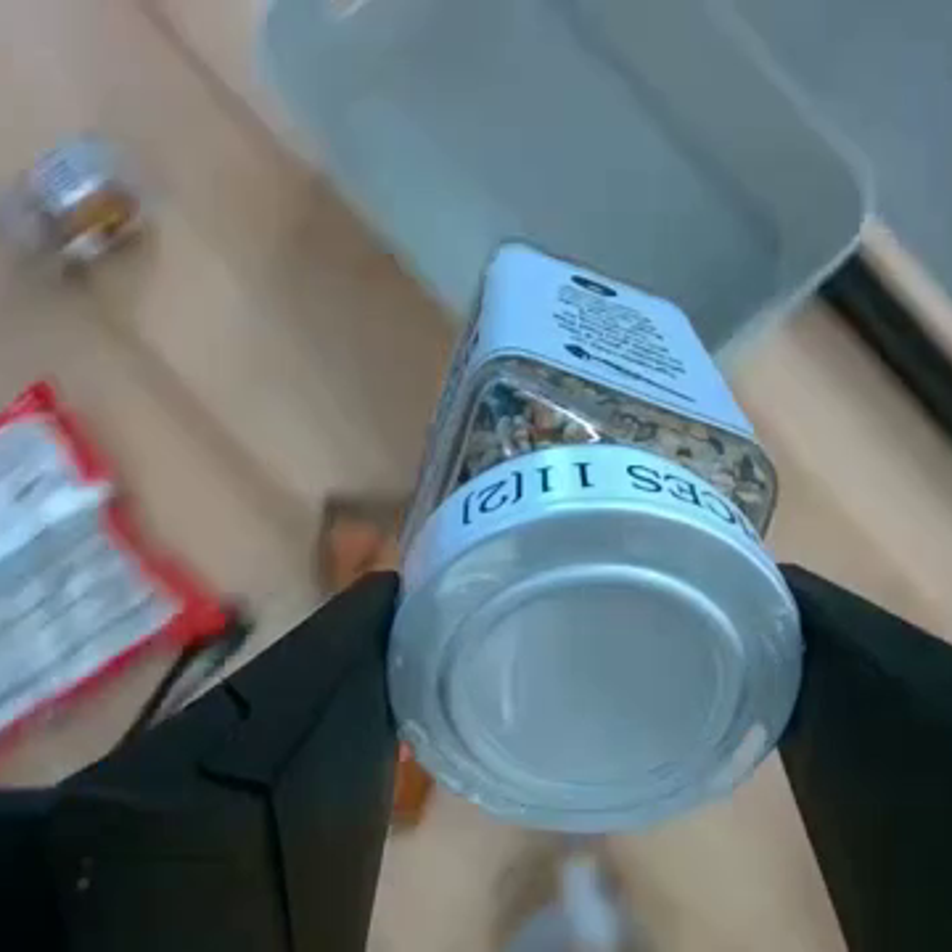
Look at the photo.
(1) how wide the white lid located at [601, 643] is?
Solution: 1.7 in.
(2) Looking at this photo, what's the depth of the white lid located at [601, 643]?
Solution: 3.5 in.
